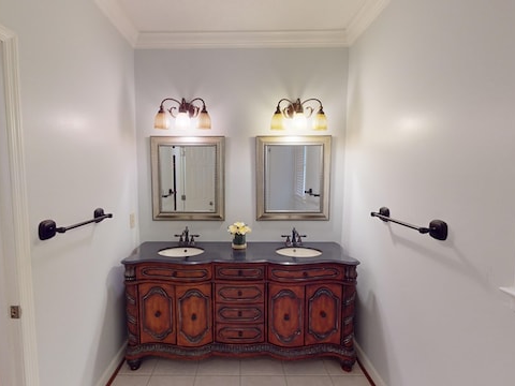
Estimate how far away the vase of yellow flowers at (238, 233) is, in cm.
228.9
